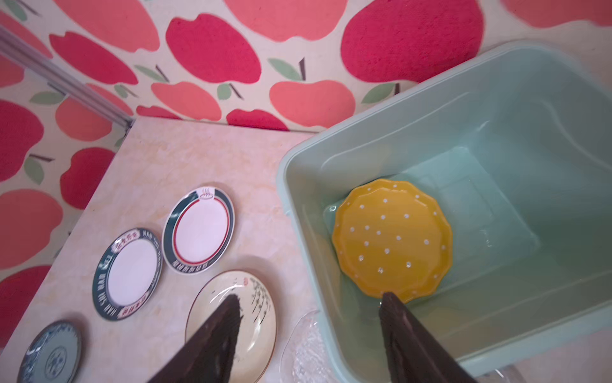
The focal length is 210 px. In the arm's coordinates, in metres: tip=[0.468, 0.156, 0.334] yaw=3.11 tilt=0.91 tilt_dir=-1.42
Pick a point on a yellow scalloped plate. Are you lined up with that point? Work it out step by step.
Yellow scalloped plate: at (392, 238)
Going straight down, the gripper lands at: (346, 291)
Error right in the picture ≈ 0.086 m
Error up in the picture ≈ 0.079 m
Picture right, in the arm's axes = (cos(yaw), sin(yaw)) = (cos(3.11), sin(3.11)) = (-1.000, 0.032)
Picture up, in the arm's axes = (-sin(yaw), cos(yaw)) = (-0.032, -1.000)
Move = error right × picture right + error up × picture up = 0.086 × (-1.000, 0.032) + 0.079 × (-0.032, -1.000) = (-0.089, -0.076) m
New position = tip + move = (0.468, 0.156) + (-0.089, -0.076) = (0.379, 0.080) m
Length of the move = √((-0.089)² + (-0.076)²) = 0.117 m
Lined up (within 0.02 m)? 0.117 ≥ 0.02, so no
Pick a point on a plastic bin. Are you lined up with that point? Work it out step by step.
Plastic bin: at (496, 134)
Going straight down, the gripper lands at: (346, 291)
Error right in the picture ≈ 0.262 m
Error up in the picture ≈ 0.217 m
Picture right, in the arm's axes = (cos(yaw), sin(yaw)) = (cos(3.11), sin(3.11)) = (-1.000, 0.032)
Picture up, in the arm's axes = (-sin(yaw), cos(yaw)) = (-0.032, -1.000)
Move = error right × picture right + error up × picture up = 0.262 × (-1.000, 0.032) + 0.217 × (-0.032, -1.000) = (-0.269, -0.209) m
New position = tip + move = (0.468, 0.156) + (-0.269, -0.209) = (0.199, -0.053) m
Length of the move = √((-0.269)² + (-0.209)²) = 0.341 m
Lined up (within 0.02 m)? 0.341 ≥ 0.02, so no
